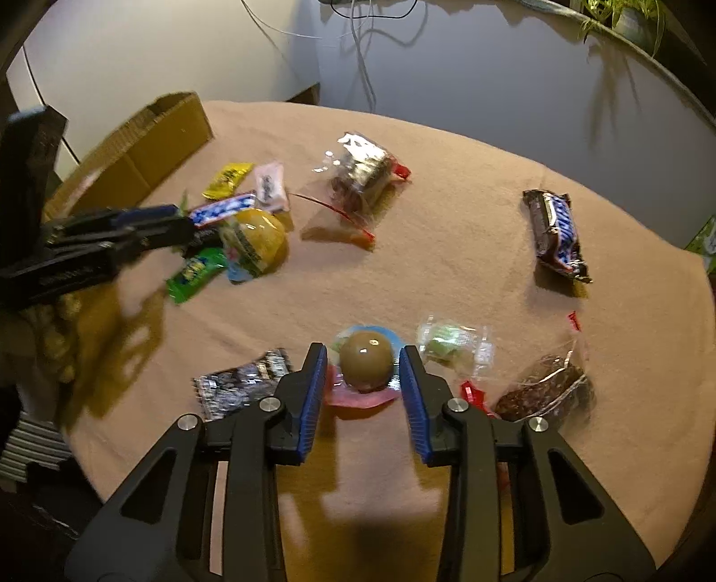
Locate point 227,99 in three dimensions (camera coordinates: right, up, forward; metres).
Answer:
(-0.273, 0.381, 0.430)

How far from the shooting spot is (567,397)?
0.265 ft

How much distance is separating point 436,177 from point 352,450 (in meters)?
0.181

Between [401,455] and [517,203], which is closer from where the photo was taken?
[401,455]

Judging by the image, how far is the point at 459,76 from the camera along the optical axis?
441 mm

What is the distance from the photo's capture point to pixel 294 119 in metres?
0.248

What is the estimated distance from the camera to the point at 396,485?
9.6 cm

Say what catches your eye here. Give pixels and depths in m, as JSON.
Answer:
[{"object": "dark bar", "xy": [556, 233], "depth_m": 0.130}, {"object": "black packet", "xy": [244, 380], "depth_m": 0.117}, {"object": "brown jelly cup", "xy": [366, 365], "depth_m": 0.113}]

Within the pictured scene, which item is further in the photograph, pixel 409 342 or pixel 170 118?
pixel 170 118

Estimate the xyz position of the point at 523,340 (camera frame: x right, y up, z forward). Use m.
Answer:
(0.085, -0.029, 0.122)

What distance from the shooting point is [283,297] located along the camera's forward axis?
147mm

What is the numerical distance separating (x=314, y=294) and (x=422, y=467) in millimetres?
102

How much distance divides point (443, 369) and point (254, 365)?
0.090 metres

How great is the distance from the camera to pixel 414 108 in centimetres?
56.9

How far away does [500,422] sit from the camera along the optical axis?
0.068 metres

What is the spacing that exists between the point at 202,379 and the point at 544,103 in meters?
0.671

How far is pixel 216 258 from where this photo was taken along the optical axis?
6.33 inches

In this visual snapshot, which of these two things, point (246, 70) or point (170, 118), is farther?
point (246, 70)
